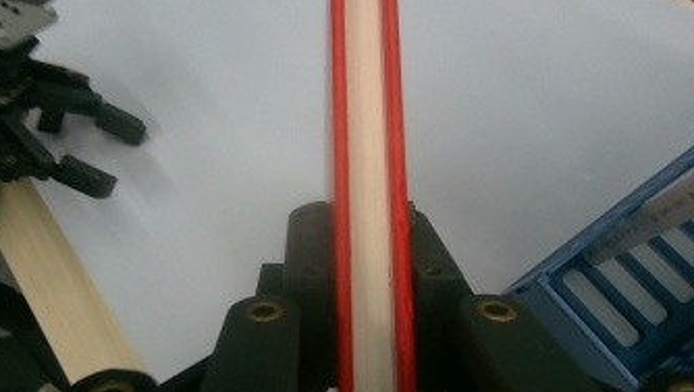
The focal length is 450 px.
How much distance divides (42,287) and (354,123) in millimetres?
401

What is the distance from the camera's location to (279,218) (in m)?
0.351

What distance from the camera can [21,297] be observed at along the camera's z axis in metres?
0.554

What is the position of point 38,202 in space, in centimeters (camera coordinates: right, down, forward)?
(-28.6, 0.6, 39.5)

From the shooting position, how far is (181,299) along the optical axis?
13.22 inches

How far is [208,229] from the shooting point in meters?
0.353

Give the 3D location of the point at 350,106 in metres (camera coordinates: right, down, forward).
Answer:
(0.000, -0.016, 0.084)

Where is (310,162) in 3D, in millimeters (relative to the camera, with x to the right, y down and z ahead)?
(-30, -27, 364)

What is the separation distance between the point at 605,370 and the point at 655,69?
9.93 inches

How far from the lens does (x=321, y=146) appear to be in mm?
367

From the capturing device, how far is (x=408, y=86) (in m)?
0.378

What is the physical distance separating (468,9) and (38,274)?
43.9 cm

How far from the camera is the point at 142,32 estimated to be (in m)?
0.423

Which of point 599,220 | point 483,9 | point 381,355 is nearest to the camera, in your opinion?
point 381,355

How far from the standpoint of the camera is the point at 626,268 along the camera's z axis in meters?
0.317

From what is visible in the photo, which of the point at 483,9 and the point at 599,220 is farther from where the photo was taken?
the point at 483,9

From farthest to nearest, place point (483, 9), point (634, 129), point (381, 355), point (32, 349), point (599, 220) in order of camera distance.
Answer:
point (32, 349), point (483, 9), point (634, 129), point (599, 220), point (381, 355)

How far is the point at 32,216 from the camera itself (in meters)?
0.391

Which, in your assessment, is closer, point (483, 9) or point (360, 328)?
point (360, 328)

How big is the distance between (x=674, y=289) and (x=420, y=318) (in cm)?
31.0

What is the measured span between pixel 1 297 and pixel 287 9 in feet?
1.602

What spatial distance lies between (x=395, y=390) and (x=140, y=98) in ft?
1.311
